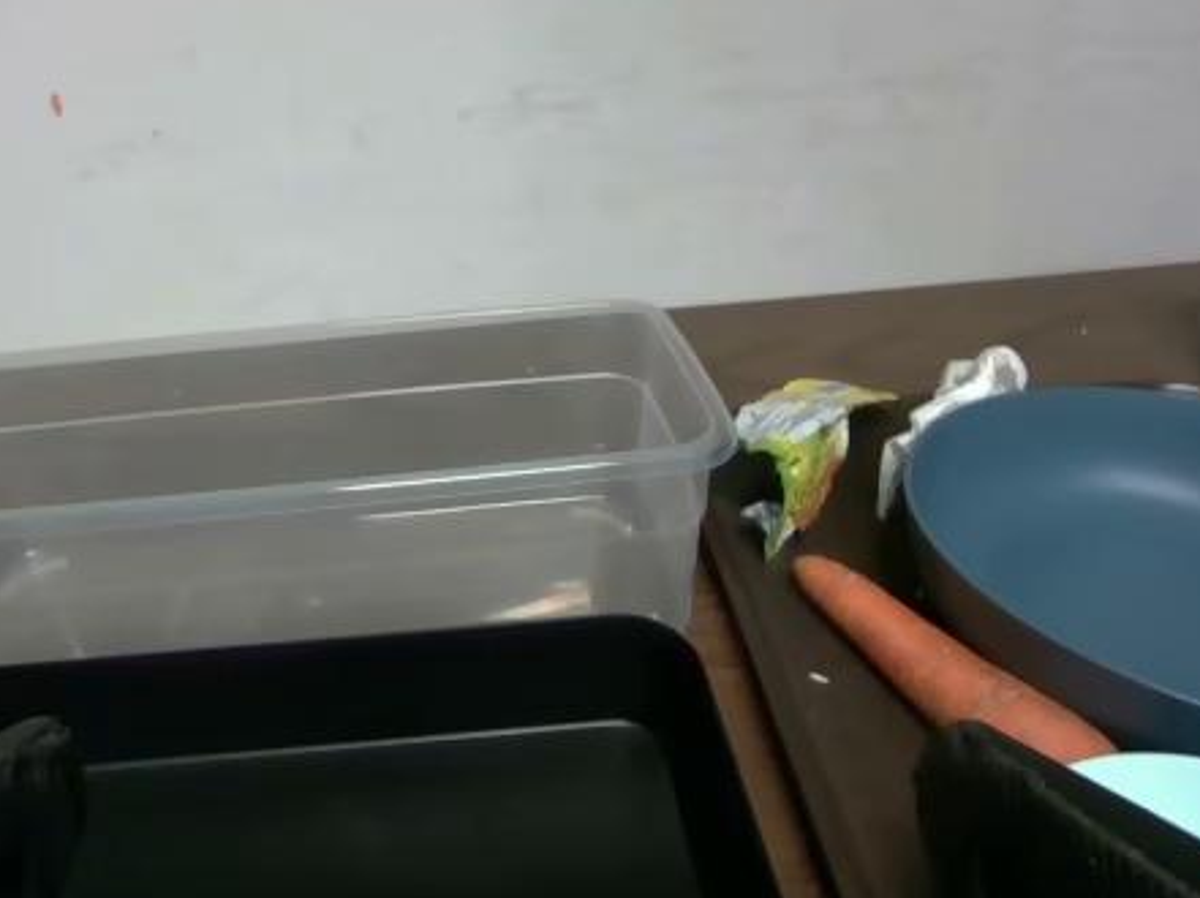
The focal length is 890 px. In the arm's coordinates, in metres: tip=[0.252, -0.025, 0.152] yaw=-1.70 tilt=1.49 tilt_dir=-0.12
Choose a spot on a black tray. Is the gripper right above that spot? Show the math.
Black tray: at (442, 785)
Going straight down, the gripper lands: below the picture
Error right in the picture: about -0.027 m
Error up in the picture: about 0.126 m
Picture right, in the arm's axes = (cos(yaw), sin(yaw)) = (cos(-1.70), sin(-1.70)) = (-0.129, -0.992)
Picture up, in the arm's axes = (-sin(yaw), cos(yaw)) = (0.992, -0.129)
Move = error right * picture right + error up * picture up = -0.027 * (-0.129, -0.992) + 0.126 * (0.992, -0.129) = (0.128, 0.011) m
Target = tip + move = (0.252, -0.025) + (0.128, 0.011) = (0.380, -0.014) m
Length of the move = sqrt(0.128^2 + 0.011^2) = 0.128 m
Lined up (within 0.02 m)? 0.128 >= 0.02, so no
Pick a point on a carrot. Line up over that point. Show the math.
Carrot: at (956, 687)
Going straight down, the gripper lands: below the picture
Error right in the picture: about 0.139 m
Error up in the picture: about 0.141 m
Picture right, in the arm's axes = (cos(yaw), sin(yaw)) = (cos(-1.70), sin(-1.70)) = (-0.129, -0.992)
Picture up, in the arm's axes = (-sin(yaw), cos(yaw)) = (0.992, -0.129)
Move = error right * picture right + error up * picture up = 0.139 * (-0.129, -0.992) + 0.141 * (0.992, -0.129) = (0.122, -0.156) m
Target = tip + move = (0.252, -0.025) + (0.122, -0.156) = (0.374, -0.181) m
Length of the move = sqrt(0.122^2 + (-0.156)^2) = 0.198 m
Lined up before moving (within 0.02 m)? 0.198 >= 0.02, so no
